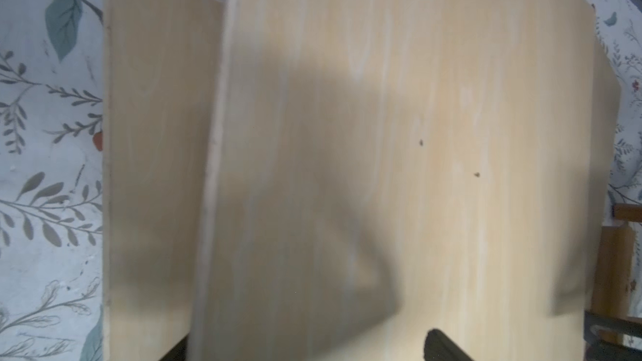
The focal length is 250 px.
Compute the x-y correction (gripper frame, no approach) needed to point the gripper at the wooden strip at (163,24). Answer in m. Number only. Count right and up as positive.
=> [-0.075, 0.108]
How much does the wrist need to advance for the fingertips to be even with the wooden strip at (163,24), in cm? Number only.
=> 8.7
